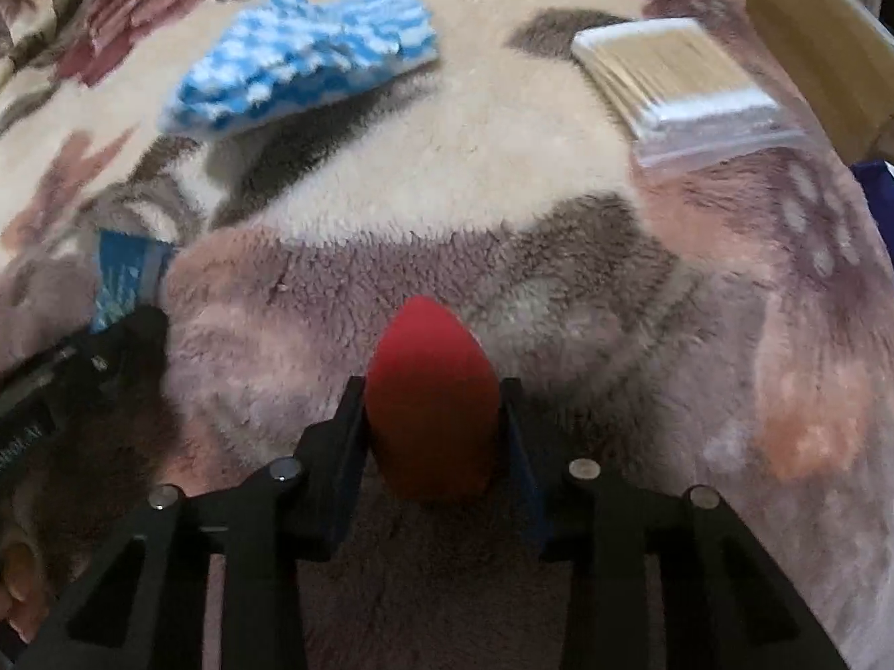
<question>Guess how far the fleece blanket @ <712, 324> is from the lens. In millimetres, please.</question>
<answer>The depth of the fleece blanket @ <712, 324> is 109 millimetres.</answer>
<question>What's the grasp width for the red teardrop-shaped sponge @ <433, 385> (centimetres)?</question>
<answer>To fit around the red teardrop-shaped sponge @ <433, 385>, the fingers should spread 3.3 centimetres.</answer>
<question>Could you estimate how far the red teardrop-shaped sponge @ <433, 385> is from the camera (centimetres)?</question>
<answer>Measured from the camera, the red teardrop-shaped sponge @ <433, 385> is 9.8 centimetres away.</answer>
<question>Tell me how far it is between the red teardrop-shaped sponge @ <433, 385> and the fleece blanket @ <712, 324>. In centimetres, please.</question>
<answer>As the crow flies, the red teardrop-shaped sponge @ <433, 385> to the fleece blanket @ <712, 324> is 9.1 centimetres.</answer>
